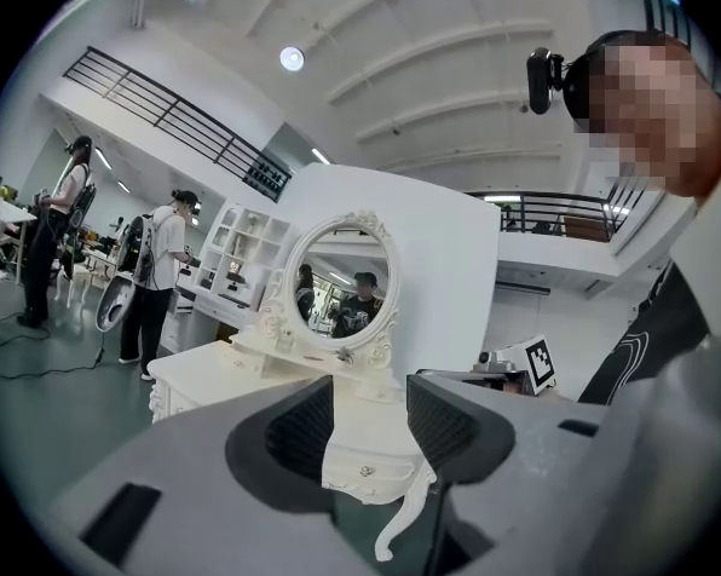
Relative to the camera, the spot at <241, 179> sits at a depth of 3.0 metres.
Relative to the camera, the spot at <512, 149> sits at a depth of 3.1 metres.
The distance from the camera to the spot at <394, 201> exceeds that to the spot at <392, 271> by 0.6 metres.
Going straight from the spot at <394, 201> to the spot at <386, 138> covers 4.6 metres.
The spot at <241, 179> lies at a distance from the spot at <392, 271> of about 4.0 metres.
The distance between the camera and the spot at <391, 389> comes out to 0.8 metres.
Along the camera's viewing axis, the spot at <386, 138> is 4.4 metres out.
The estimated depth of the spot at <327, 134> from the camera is 4.2 metres.
